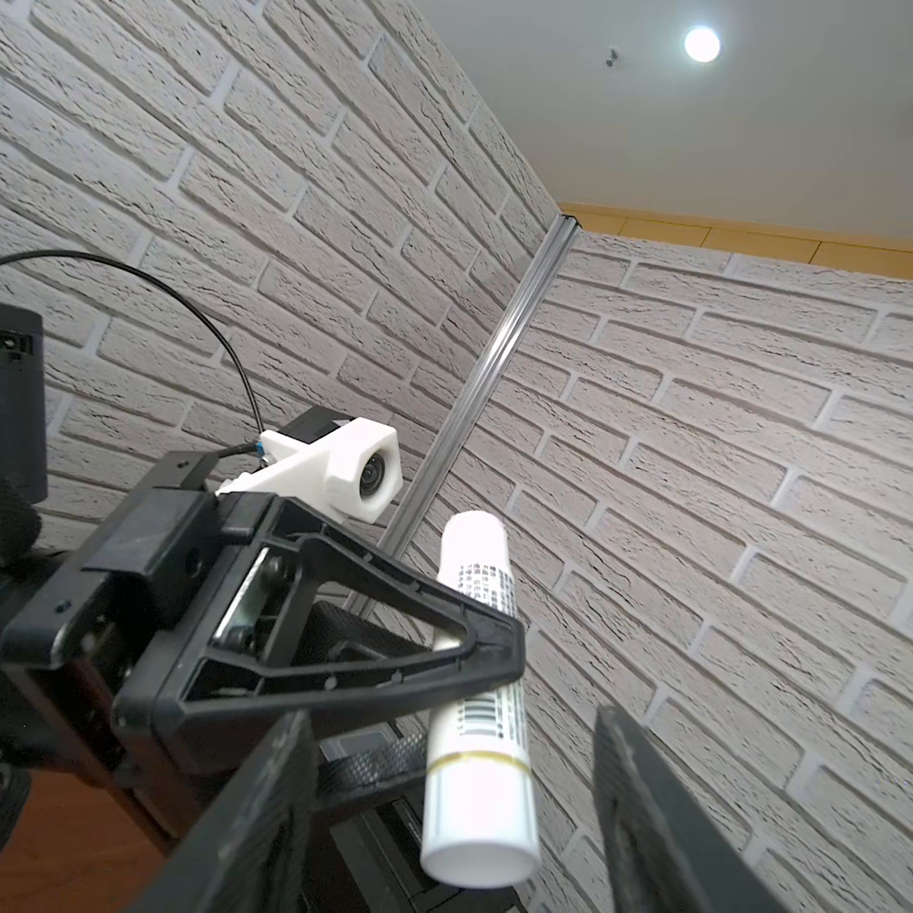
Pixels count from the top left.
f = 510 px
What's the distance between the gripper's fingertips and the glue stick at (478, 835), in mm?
27 millimetres
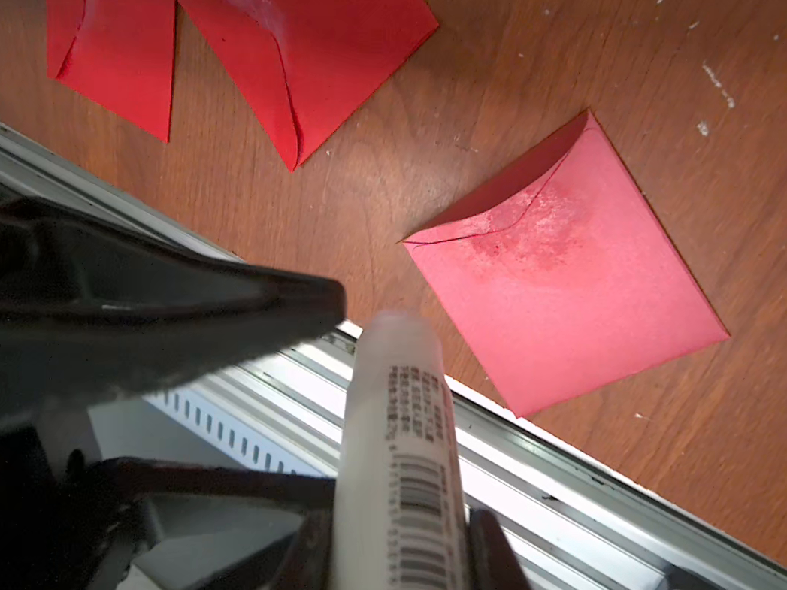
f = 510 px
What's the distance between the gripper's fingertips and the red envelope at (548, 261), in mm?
160 millimetres
